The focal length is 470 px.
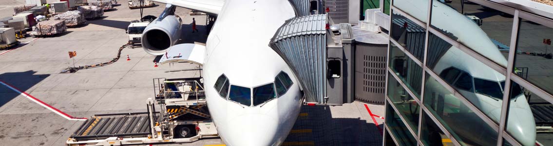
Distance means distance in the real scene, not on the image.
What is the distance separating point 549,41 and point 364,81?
12.1 m

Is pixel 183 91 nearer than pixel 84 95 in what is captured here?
Yes

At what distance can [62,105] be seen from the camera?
21.9 metres

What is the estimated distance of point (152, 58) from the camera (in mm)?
29922

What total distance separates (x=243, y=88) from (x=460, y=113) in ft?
21.5

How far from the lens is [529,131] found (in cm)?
546

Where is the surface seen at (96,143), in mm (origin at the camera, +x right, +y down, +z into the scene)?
(-6668, 2604, 17391)

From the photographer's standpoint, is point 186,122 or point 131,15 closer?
point 186,122

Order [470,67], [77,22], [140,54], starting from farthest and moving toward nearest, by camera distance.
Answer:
1. [77,22]
2. [140,54]
3. [470,67]

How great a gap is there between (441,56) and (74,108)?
59.9 ft

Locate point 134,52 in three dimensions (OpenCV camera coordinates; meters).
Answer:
(-9.57, -1.36, 31.64)

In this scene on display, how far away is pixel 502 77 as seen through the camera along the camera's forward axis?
5.98 m

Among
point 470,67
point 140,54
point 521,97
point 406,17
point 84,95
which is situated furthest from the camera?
point 140,54

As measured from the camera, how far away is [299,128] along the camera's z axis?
1864cm

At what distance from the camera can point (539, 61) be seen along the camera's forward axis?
16.7ft

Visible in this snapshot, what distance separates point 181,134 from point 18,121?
776 cm

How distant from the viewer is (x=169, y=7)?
31125mm

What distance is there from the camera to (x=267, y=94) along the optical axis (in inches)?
497

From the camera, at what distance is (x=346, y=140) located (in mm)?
17297

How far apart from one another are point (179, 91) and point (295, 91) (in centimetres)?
598

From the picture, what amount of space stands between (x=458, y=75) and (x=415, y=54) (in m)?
1.69

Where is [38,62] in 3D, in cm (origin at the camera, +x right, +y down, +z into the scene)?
(-1509, -70, 2984)

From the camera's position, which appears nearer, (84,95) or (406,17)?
(406,17)
